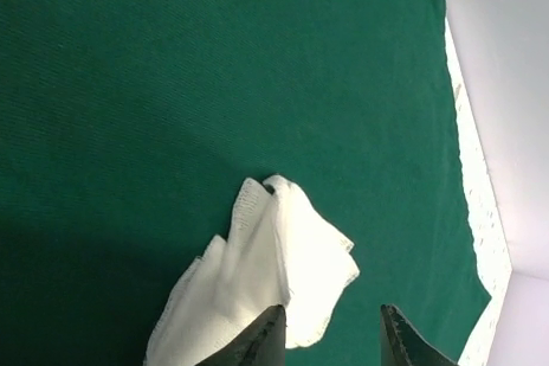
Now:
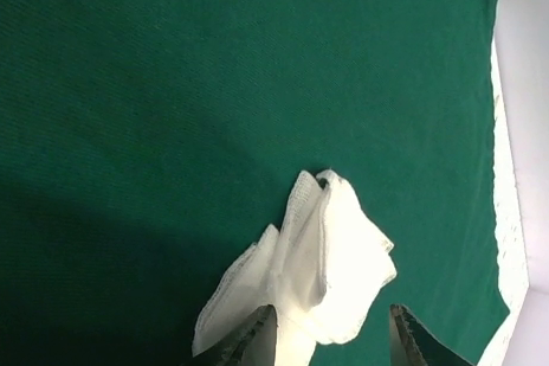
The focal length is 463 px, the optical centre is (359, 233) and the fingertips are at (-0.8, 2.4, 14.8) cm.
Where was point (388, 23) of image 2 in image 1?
[327, 21]
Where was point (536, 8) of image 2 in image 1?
out of view
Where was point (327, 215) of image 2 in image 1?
[279, 220]
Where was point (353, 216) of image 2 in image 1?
[308, 219]
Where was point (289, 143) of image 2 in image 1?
[228, 152]
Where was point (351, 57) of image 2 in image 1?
[289, 59]
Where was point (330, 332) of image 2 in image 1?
[294, 337]
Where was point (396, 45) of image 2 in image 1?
[338, 43]
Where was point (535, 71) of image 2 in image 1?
[493, 58]
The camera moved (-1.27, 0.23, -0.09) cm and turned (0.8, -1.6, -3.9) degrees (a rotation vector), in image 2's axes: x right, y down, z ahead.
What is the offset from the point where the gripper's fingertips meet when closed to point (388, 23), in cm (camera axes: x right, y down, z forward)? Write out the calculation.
Match in image 1: (327, 21)
Lens distortion: small
Without the rotation = (327, 21) rotated by (-0.8, 1.6, 3.9) degrees = (354, 28)
Disparity in x = 354 − 388 = -34 px
Pixels from centre = 354 − 359 = -5 px
Depth = (focal length × move right − pixels from centre × move ahead) / disparity = (463 × (-1.27) − (-5) × (-0.09)) / (-34) = (-588.01 − 0.45) / (-34) = -588.46 / (-34) = 17.3 cm
Right of the camera = (x − centre x) × depth / focal length = (388 − 359) × 17.3 / 463 = 1.1 cm
Down from the camera = (y − centre y) × depth / focal length = (23 − 233) × 17.3 / 463 = -7.8 cm
Offset = (right, down, depth) − fingertips = (1.1, -7.8, 17.3) − (-0.8, 2.4, 14.8) = (1.9, -10.2, 2.5) cm
If I closed now, would that point be between the fingertips? no
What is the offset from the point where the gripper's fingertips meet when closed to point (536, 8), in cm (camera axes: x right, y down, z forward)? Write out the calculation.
Match in image 1: out of view, so can't triangulate
Depth by eye ≈ 27.2 cm
Right of the camera ≈ 10.6 cm
Down from the camera ≈ -13.4 cm
Offset = (right, down, depth) − fingertips = (10.6, -13.4, 27.2) − (-0.8, 2.4, 14.8) = (11.4, -15.8, 12.4) cm
If I closed now, would that point be between the fingertips? no
